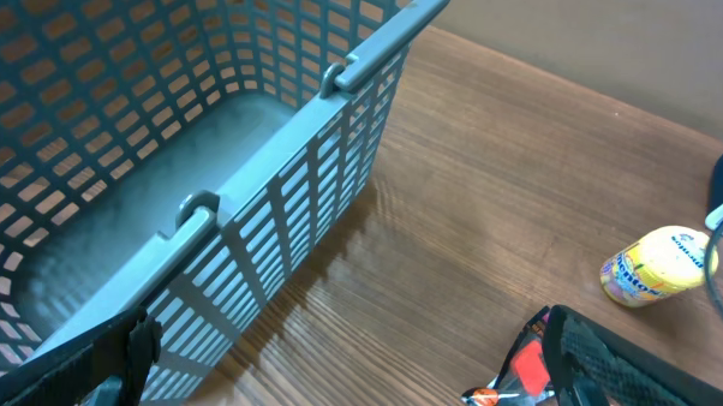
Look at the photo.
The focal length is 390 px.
the can depth estimate (centimeters):
36.4
the can lateral offset from jaws (centimeters; count right as positive):
28.9
